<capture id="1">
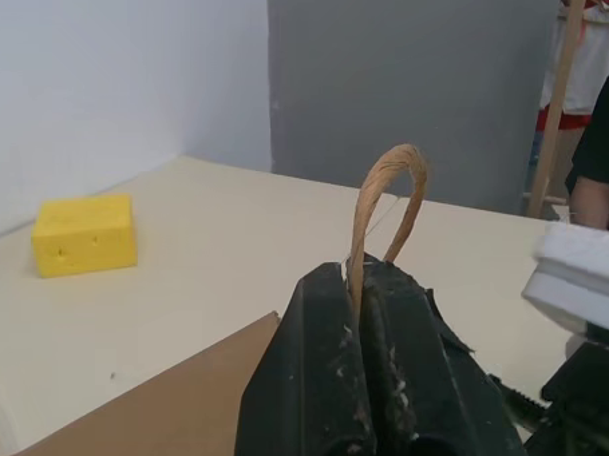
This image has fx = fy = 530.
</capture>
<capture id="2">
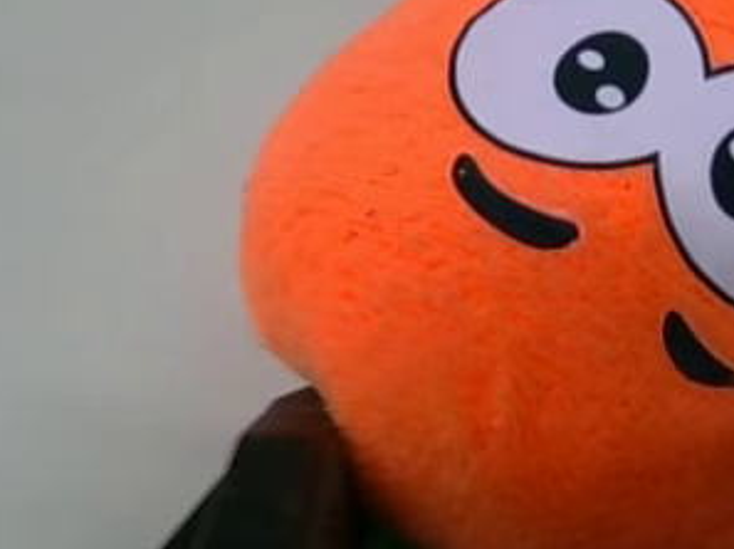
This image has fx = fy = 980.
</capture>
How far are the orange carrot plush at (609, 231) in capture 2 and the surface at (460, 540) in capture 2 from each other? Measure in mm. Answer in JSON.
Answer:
{"answer_mm": 28}
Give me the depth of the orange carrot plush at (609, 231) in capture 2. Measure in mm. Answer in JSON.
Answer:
{"answer_mm": 76}
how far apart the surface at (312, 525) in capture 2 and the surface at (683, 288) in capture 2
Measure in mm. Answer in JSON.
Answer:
{"answer_mm": 34}
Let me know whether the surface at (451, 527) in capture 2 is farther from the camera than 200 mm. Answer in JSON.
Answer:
{"answer": false}
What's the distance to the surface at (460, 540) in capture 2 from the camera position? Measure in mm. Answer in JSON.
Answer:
{"answer_mm": 79}
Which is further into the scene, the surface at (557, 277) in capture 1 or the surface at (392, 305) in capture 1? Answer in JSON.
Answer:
{"answer": "surface at (557, 277) in capture 1"}
